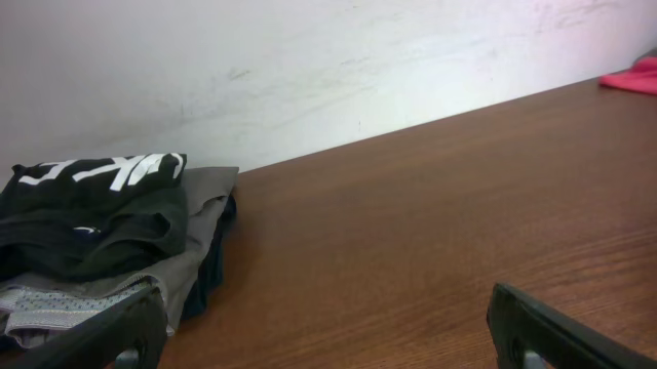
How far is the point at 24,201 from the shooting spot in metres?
0.356

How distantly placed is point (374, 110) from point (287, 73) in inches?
6.63

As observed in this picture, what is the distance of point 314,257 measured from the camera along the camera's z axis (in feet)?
1.220

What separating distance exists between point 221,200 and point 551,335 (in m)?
0.378

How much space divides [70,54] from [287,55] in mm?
323

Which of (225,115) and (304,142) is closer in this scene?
(225,115)

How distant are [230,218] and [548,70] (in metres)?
0.638

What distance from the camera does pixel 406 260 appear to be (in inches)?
13.35

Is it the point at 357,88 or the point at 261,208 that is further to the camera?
the point at 357,88

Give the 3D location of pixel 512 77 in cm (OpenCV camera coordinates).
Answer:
(34.6, -20.3, 62.4)

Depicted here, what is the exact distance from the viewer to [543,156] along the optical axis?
450 millimetres

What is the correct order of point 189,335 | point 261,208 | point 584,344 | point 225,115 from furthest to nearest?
point 225,115 > point 261,208 > point 189,335 > point 584,344

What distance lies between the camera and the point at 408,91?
1.983ft

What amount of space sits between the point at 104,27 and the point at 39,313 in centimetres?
40.6

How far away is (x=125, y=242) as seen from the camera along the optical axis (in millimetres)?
303

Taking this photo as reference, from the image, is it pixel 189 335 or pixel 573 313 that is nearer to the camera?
pixel 573 313

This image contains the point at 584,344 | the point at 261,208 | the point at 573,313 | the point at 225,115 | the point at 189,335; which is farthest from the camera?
the point at 225,115

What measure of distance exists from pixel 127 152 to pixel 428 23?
0.558m

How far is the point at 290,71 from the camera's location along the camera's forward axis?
0.555 metres

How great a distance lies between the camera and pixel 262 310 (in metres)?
0.323

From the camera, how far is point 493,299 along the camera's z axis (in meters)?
0.094

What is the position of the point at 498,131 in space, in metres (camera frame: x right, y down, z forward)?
(0.275, -0.087, 0.541)

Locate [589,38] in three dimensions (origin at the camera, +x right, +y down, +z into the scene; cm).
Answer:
(48.3, -27.3, 61.3)
